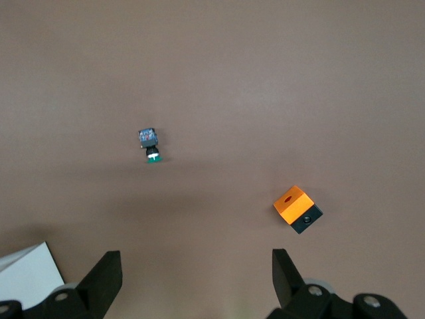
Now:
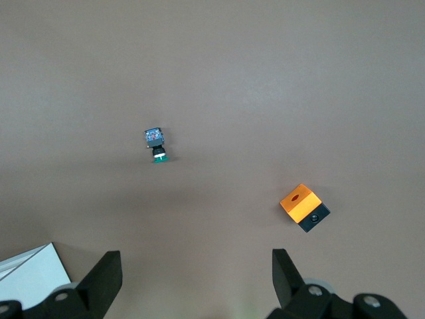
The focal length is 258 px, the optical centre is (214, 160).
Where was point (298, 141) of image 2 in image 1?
[291, 143]
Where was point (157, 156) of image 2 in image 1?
[151, 156]
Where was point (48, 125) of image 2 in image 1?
[43, 125]
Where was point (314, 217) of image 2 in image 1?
[306, 219]
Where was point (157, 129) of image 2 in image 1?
[150, 129]
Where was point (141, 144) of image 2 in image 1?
[135, 144]
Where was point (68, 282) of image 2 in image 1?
[62, 281]
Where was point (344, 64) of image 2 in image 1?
[337, 66]
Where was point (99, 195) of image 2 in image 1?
[93, 195]
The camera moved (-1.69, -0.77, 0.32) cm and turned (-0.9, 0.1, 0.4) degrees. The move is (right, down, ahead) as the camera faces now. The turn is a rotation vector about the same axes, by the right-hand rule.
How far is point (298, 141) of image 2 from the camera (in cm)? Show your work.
Same point in image 1: (291, 143)
Lens distortion: small
Corrected for the turn = (291, 143) rotated by (0.9, -0.1, -0.4) degrees = (290, 138)
Shift in x = 290 − 298 = -8 px, too small to triangulate
Depth by eye ≈ 60.9 cm
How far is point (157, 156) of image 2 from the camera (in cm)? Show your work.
Same point in image 1: (151, 156)
Lens distortion: small
Corrected for the turn = (151, 156) rotated by (0.9, -0.1, -0.4) degrees = (150, 152)
Shift in x = 150 − 157 = -7 px, too small to triangulate
Depth by eye ≈ 59.2 cm
